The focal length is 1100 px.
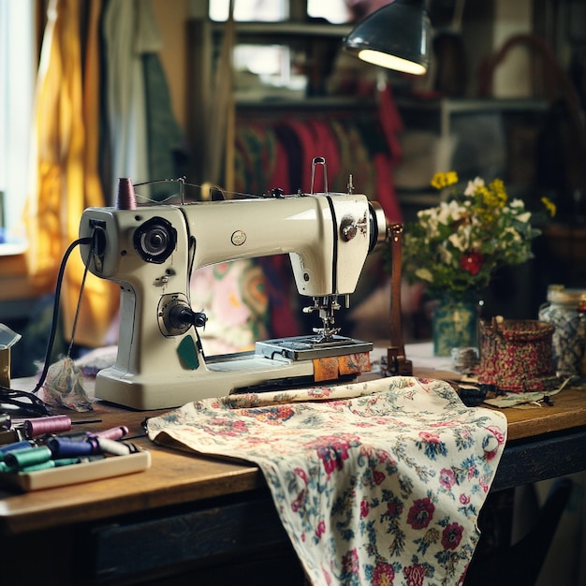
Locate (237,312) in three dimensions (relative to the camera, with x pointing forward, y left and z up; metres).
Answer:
(3.98, 0.20, -0.07)

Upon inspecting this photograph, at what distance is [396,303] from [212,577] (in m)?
0.75

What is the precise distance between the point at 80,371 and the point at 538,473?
936 millimetres

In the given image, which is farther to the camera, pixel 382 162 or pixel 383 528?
pixel 382 162

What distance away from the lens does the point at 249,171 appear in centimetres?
443

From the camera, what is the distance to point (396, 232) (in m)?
2.56

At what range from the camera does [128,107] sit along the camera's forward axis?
416 cm

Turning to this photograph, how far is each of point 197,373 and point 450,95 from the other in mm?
3230

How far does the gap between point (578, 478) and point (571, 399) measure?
2.98 ft

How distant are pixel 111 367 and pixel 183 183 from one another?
40cm

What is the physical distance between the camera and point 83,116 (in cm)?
409

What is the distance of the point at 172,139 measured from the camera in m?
4.26

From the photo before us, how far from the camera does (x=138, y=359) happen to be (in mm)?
2174

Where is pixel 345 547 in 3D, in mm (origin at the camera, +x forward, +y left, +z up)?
(1840, -88, -425)

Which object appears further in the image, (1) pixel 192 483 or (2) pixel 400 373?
(2) pixel 400 373

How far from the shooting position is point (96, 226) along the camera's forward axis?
7.09 ft

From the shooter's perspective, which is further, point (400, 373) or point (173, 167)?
point (173, 167)

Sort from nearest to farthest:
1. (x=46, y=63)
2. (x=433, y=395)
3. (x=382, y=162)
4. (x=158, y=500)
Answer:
(x=158, y=500)
(x=433, y=395)
(x=46, y=63)
(x=382, y=162)

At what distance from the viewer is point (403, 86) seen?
4.99m

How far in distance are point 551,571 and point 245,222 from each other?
1.56m

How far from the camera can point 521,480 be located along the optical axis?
2.13 metres

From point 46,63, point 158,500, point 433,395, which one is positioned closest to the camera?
point 158,500

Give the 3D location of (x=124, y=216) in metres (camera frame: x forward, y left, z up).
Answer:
(2.12, 0.33, 0.15)
